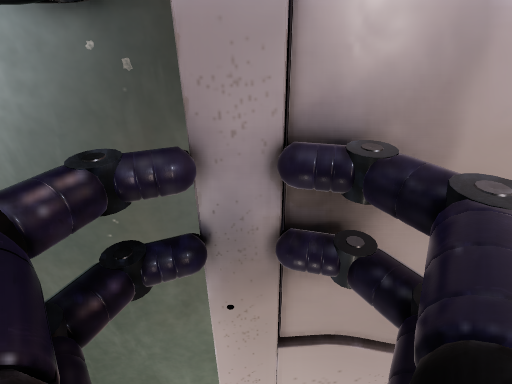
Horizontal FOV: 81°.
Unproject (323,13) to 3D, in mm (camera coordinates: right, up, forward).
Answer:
(25, 65, 110)

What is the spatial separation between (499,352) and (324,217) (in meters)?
0.113

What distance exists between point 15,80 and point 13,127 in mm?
147

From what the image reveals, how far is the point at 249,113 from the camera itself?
4.72 inches

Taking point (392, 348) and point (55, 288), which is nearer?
point (392, 348)

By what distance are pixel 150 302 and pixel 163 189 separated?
4.473 ft

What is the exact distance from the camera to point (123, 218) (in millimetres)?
1103

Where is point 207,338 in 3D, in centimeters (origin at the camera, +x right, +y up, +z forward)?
(-23.4, -70.6, 145.3)

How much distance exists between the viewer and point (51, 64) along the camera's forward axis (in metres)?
0.847

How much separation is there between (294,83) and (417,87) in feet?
0.169

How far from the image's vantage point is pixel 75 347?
0.319 ft

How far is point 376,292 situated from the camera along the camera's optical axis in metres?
0.117

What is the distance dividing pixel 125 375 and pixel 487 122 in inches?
74.55

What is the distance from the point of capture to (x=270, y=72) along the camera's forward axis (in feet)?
0.371

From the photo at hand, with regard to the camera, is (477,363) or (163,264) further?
(163,264)

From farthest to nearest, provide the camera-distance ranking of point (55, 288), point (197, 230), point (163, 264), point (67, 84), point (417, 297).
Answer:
point (55, 288) → point (197, 230) → point (67, 84) → point (163, 264) → point (417, 297)

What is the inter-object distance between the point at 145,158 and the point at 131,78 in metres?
0.889

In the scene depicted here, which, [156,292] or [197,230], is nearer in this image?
[197,230]

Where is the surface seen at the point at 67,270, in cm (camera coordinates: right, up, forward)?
(-75.3, -31.3, 120.4)

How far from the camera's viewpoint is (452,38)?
117 millimetres

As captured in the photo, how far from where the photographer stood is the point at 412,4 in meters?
0.110

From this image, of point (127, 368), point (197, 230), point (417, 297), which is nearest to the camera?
point (417, 297)

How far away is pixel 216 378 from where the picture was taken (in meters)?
1.615
